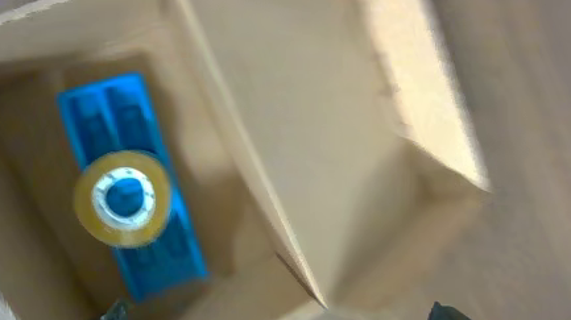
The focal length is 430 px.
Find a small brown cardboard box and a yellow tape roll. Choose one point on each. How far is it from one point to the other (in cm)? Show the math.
Small brown cardboard box: at (269, 26), depth ≈ 24.1 cm
Yellow tape roll: at (129, 229), depth ≈ 26.0 cm
Difference across the image ≈ 14.5 cm
Depth difference = 26.0 - 24.1 = 1.9 cm
Distance = √(difference across the image² + depth difference²) = √(14.5² + 1.9²) = 14.6 cm
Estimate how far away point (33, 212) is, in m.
0.281
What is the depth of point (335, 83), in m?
0.267
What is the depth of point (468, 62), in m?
0.360
